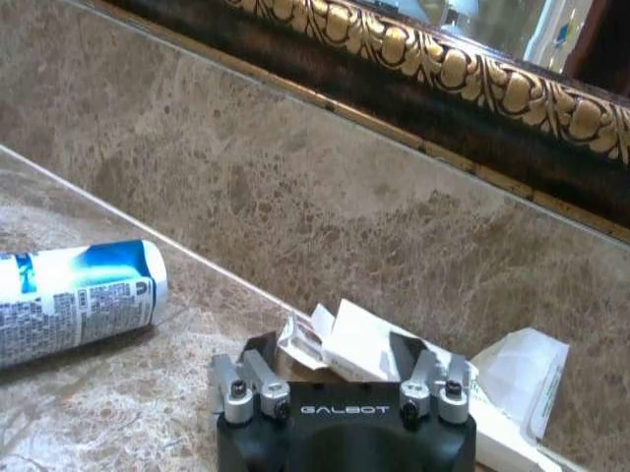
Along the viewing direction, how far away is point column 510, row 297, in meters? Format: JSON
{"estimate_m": 0.22}
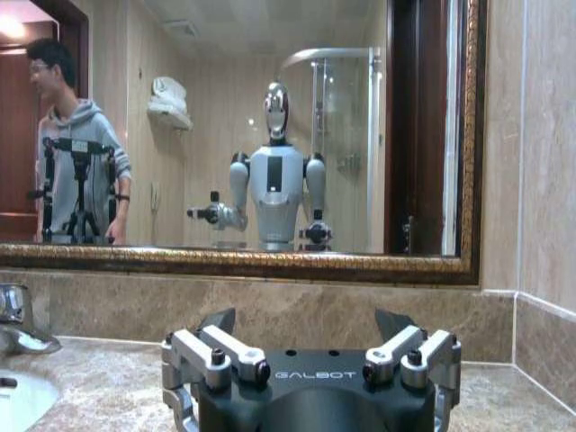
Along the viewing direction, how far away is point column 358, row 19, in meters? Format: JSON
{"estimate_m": 1.52}
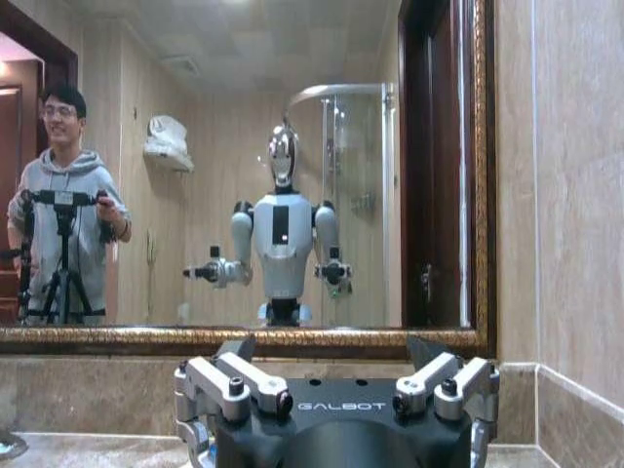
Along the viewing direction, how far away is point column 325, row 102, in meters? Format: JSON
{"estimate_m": 1.51}
